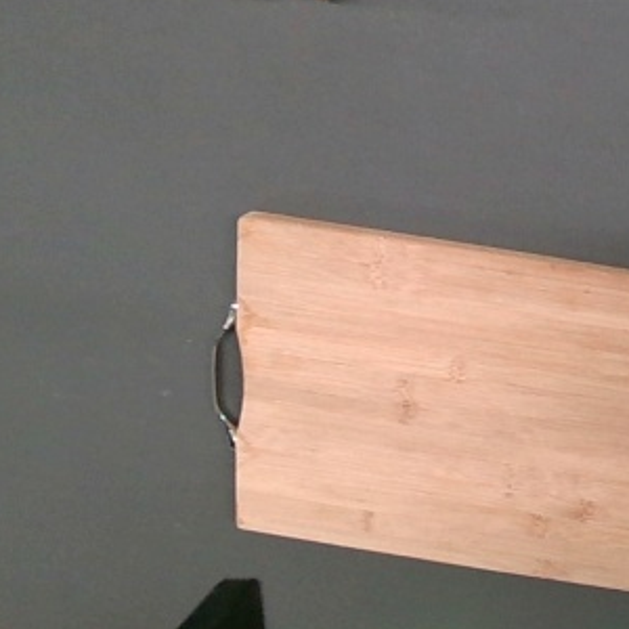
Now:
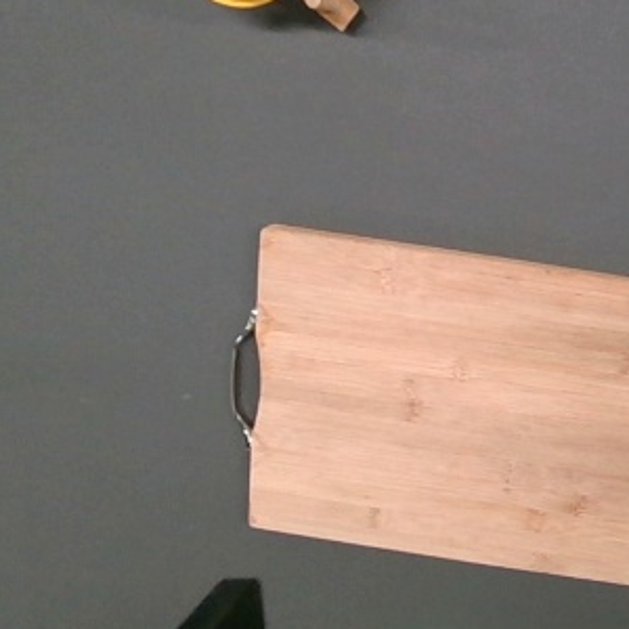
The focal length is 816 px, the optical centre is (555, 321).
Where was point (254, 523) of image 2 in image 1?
[242, 524]
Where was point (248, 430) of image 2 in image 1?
[232, 430]
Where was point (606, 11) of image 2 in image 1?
out of view
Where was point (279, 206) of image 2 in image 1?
[258, 191]
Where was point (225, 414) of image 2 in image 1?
[208, 411]
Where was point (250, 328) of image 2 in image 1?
[230, 323]
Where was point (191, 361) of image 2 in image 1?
[169, 357]
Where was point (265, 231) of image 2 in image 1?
[243, 220]
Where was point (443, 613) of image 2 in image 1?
[442, 615]
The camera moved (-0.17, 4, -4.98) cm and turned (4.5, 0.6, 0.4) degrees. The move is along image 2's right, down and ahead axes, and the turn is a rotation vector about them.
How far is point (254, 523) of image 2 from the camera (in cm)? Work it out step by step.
Same point in image 1: (242, 524)
Lens distortion: small
Without the rotation = (242, 524) rotated by (-4.5, -0.6, -0.4) degrees = (226, 597)
Shift in y = 597 − 523 = 74 px
Pixels from centre = 597 − 321 = 276 px
Depth = (focal length × move down − pixels from centre × move ahead) / shift = (816 × 4 − 276 × (-4.98)) / 74 = (3264 − (-1374.48)) / 74 = 4638.48 / 74 = 62.7 cm
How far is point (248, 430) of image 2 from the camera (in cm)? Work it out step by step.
Same point in image 1: (232, 430)
Lens distortion: small
Without the rotation = (232, 430) rotated by (-4.5, -0.6, -0.4) degrees = (219, 499)
Shift in y = 499 − 430 = 69 px
Pixels from centre = 499 − 321 = 178 px
Depth = (focal length × move down − pixels from centre × move ahead) / shift = (816 × 4 − 178 × (-4.98)) / 69 = (3264 − (-886.44)) / 69 = 4150.44 / 69 = 60.2 cm
